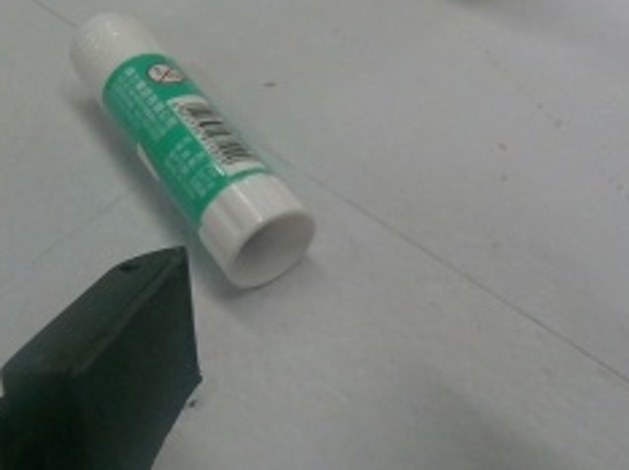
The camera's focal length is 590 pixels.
width of the glue stick? approximately 2.3 centimeters
Let me know the depth of the glue stick. approximately 13.6 centimeters
